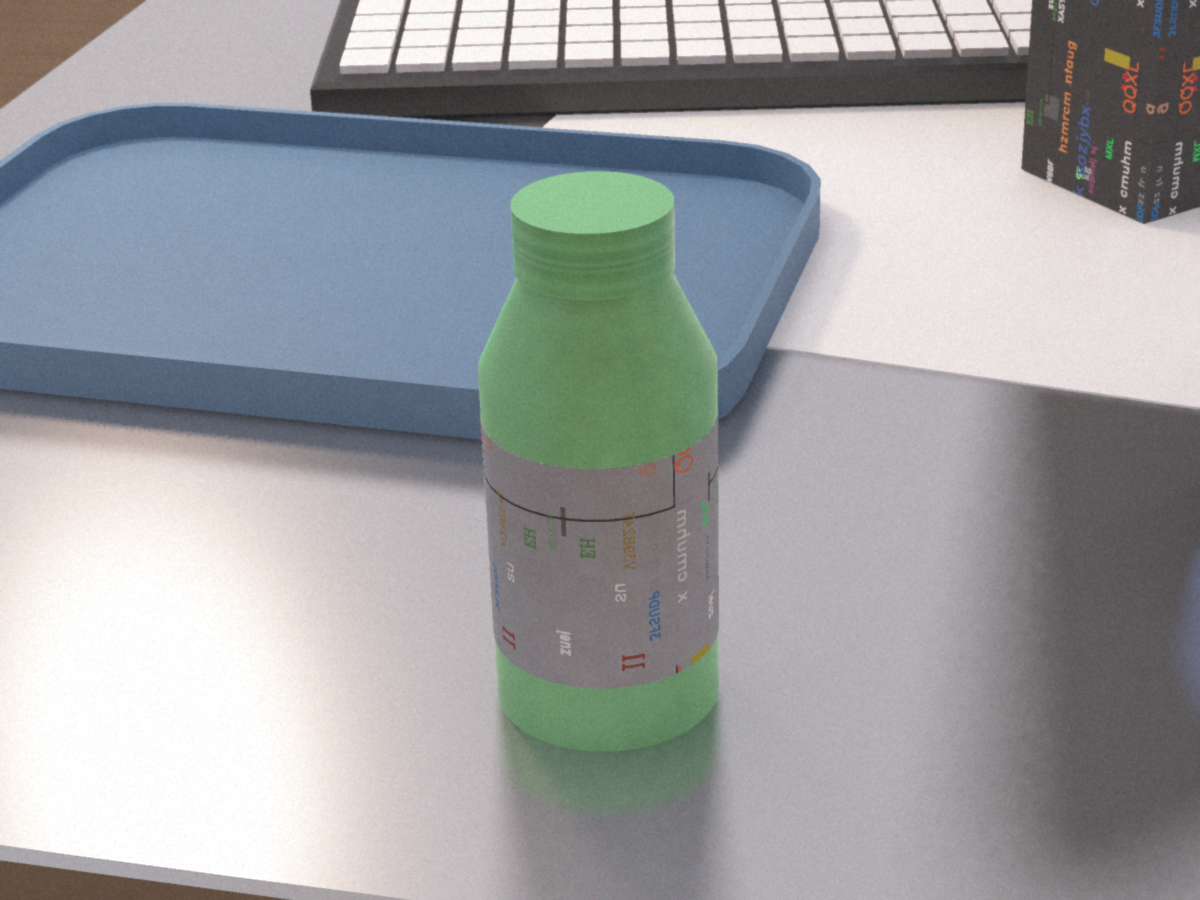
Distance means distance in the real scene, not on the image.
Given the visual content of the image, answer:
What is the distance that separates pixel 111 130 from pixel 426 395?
0.23 m

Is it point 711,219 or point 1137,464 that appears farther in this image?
point 711,219

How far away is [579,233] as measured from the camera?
0.40 metres

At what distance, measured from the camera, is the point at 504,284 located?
63.3cm

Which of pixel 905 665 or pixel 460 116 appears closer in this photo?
pixel 905 665

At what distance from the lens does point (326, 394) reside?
565 millimetres

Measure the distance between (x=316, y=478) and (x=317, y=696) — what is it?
93 millimetres

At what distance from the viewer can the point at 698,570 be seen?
43.5cm

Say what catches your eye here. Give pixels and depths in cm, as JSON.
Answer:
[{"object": "tray", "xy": [342, 256], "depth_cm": 65.4}]

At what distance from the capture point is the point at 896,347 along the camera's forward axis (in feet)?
1.96

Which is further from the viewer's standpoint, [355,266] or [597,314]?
[355,266]

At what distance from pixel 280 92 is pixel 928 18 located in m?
0.23

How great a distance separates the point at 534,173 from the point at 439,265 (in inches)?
2.92

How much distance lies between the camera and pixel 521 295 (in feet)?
1.36

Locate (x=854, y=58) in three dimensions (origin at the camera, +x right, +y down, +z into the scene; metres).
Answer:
(0.086, -0.132, 0.760)

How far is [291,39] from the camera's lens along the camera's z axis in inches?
33.24

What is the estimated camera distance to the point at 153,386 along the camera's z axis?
0.58 metres

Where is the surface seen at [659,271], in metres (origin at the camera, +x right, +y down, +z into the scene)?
(0.011, -0.032, 0.410)
